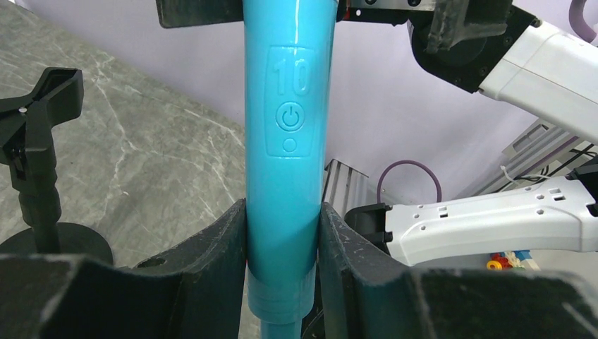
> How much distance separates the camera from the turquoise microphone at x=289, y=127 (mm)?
The estimated depth of the turquoise microphone at x=289, y=127 from the camera is 110mm.
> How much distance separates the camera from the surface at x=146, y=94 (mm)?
The estimated depth of the surface at x=146, y=94 from the camera is 562mm.
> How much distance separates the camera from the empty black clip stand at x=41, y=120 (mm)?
The estimated depth of the empty black clip stand at x=41, y=120 from the camera is 184mm.
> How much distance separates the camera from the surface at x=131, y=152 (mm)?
The estimated depth of the surface at x=131, y=152 from the camera is 466mm.
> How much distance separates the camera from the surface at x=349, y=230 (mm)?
The estimated depth of the surface at x=349, y=230 from the camera is 104mm.
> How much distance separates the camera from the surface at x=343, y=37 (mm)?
The estimated depth of the surface at x=343, y=37 from the camera is 524mm.
